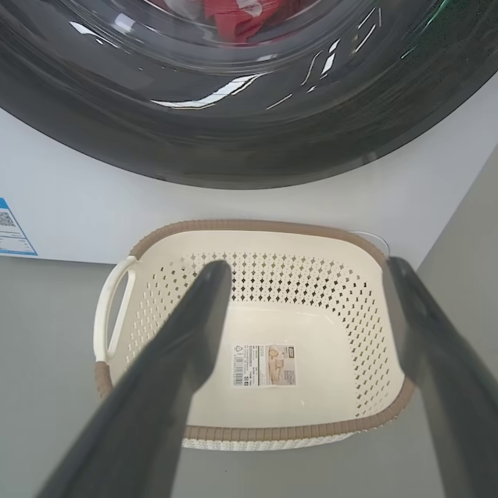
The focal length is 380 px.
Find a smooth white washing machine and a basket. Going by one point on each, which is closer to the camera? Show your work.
Smooth white washing machine: at (134, 82), depth: about 27.8 cm
Basket: at (308, 385), depth: about 43.6 cm
Compare the depths: 27.8 < 43.6
Closer: smooth white washing machine
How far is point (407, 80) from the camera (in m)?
0.263
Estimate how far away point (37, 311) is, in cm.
45.0
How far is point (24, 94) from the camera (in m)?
0.266
